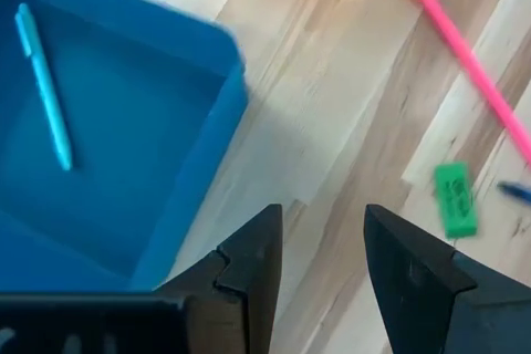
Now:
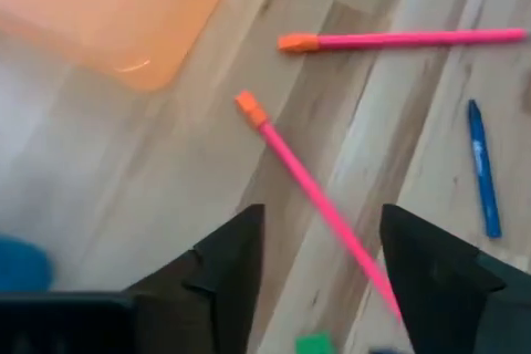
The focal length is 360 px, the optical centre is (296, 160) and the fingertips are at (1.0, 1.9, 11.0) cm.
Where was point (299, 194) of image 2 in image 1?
[448, 54]
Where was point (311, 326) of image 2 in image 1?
[449, 158]
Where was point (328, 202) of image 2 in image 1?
[475, 61]
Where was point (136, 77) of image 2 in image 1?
out of view
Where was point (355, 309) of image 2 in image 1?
[489, 149]
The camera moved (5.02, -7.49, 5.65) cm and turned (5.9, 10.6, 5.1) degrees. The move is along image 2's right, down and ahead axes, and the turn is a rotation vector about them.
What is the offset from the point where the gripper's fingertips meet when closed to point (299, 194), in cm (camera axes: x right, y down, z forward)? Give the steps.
In image 1: (448, 54)
Lens distortion: small
Without the rotation = (448, 54) rotated by (-5.9, -10.6, -5.1) degrees = (364, 89)
Parallax in y = 89 - 194 = -105 px
Pixels from centre = 89 - 160 = -71 px
Depth = (focal length · move down - pixels from centre · move ahead) / parallax = (360 · (-7.49) - (-71) · 5.65) / (-105) = (-2696.4 - (-401.15)) / (-105) = -2295.25 / (-105) = 21.9 cm
Right of the camera = (x - centre x) · depth / focal length = (299 - 296) · 21.9 / 360 = 0.2 cm
Down from the camera = (y - centre y) · depth / focal length = (194 - 160) · 21.9 / 360 = 2.1 cm
Offset = (right, down, depth) - fingertips = (0.2, 2.1, 21.9) - (1.0, 1.9, 11.0) = (-0.8, 0.2, 10.9) cm
If I closed now, would that point be between the fingertips? no
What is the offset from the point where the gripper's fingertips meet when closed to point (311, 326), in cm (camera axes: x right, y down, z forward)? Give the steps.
In image 1: (449, 158)
Lens distortion: small
Without the rotation = (449, 158) rotated by (-5.9, -10.6, -5.1) degrees = (377, 184)
Parallax in y = 184 - 326 = -142 px
Pixels from centre = 184 - 160 = 24 px
Depth = (focal length · move down - pixels from centre · move ahead) / parallax = (360 · (-7.49) - 24 · 5.65) / (-142) = (-2696.4 - 135.6) / (-142) = -2832 / (-142) = 19.9 cm
Right of the camera = (x - centre x) · depth / focal length = (311 - 296) · 19.9 / 360 = 0.8 cm
Down from the camera = (y - centre y) · depth / focal length = (326 - 160) · 19.9 / 360 = 9.2 cm
Offset = (right, down, depth) - fingertips = (0.8, 9.2, 19.9) - (1.0, 1.9, 11.0) = (-0.2, 7.3, 8.9) cm
If I closed now, would that point be between the fingertips? no
